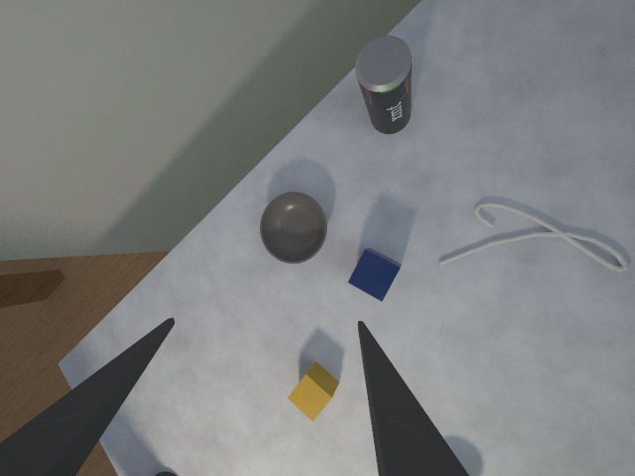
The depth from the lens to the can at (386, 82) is twenty-nine centimetres.
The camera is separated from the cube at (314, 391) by forty centimetres.
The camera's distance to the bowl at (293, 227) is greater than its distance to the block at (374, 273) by eight centimetres.
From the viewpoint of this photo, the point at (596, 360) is thirty-five centimetres away.
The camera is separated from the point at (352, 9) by seventy-two centimetres.
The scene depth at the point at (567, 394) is thirty-six centimetres.
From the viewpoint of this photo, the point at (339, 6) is sixty-nine centimetres away.
